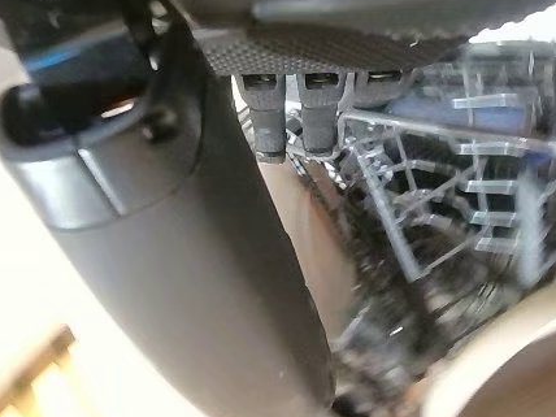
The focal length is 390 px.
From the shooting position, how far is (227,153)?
0.063 metres

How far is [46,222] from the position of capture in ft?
0.223

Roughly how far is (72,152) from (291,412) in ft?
0.252

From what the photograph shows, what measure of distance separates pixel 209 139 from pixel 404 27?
0.031 m

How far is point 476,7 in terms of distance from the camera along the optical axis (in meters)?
0.052

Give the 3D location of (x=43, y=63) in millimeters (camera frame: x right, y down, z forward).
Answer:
(-28, -18, 50)

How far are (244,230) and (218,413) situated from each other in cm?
5.2

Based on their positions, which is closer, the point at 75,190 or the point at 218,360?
the point at 75,190

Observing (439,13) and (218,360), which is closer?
(439,13)

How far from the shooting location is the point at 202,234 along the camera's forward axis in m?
0.061

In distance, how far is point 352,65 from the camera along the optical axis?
0.068 metres

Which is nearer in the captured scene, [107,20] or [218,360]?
[107,20]

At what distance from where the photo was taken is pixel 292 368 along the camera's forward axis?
8.5 centimetres

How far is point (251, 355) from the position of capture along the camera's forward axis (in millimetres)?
78

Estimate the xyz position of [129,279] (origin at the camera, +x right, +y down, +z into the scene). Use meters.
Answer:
(-0.024, 0.012, 0.064)

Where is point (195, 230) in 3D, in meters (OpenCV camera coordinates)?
(-0.013, 0.003, 0.060)

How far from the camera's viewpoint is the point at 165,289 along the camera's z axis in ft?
0.213

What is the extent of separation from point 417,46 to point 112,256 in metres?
0.060

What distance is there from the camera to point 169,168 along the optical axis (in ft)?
0.181

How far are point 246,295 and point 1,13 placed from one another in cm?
5.1

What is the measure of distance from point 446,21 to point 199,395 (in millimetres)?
85
